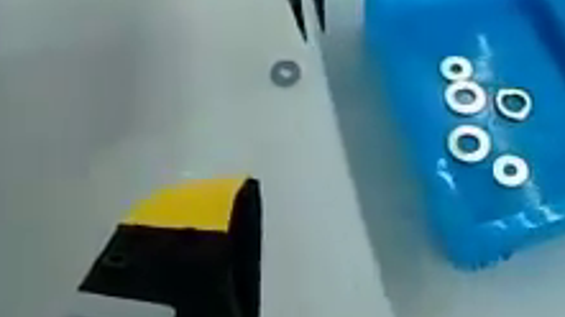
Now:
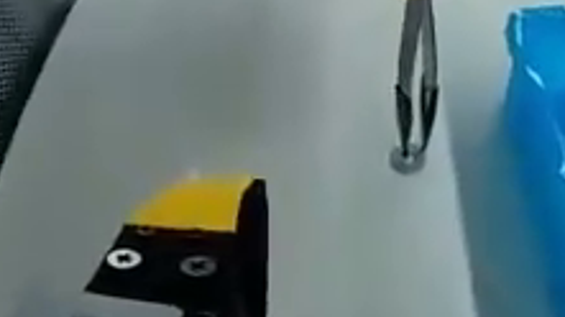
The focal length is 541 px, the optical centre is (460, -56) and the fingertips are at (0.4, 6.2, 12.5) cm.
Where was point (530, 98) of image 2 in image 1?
[382, 9]
